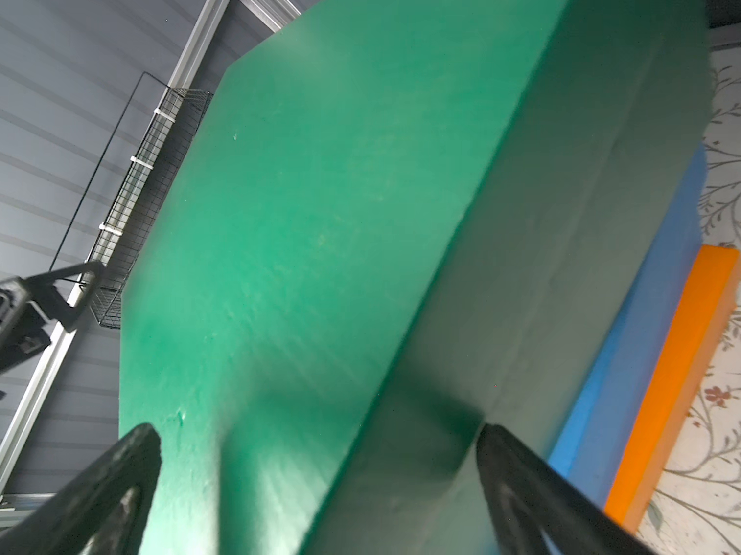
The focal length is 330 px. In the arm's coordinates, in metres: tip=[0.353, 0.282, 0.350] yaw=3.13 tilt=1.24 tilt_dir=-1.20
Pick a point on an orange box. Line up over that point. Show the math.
Orange box: at (706, 303)
Spot straight below the gripper: (324, 444)
Gap right in the picture ≈ 0.106 m
Gap up in the picture ≈ 0.082 m
Picture right, in the arm's axes = (cos(yaw), sin(yaw)) = (cos(3.13), sin(3.13)) = (-1.000, 0.012)
Picture up, in the arm's axes = (-sin(yaw), cos(yaw)) = (-0.012, -1.000)
Move = gap right × picture right + gap up × picture up = 0.106 × (-1.000, 0.012) + 0.082 × (-0.012, -1.000) = (-0.107, -0.081) m
New position = tip + move = (0.353, 0.282) + (-0.107, -0.081) = (0.246, 0.201) m
Length of the move = √((-0.107)² + (-0.081)²) = 0.134 m
Lined up before the move (within 0.02 m)? 0.134 ≥ 0.02, so no
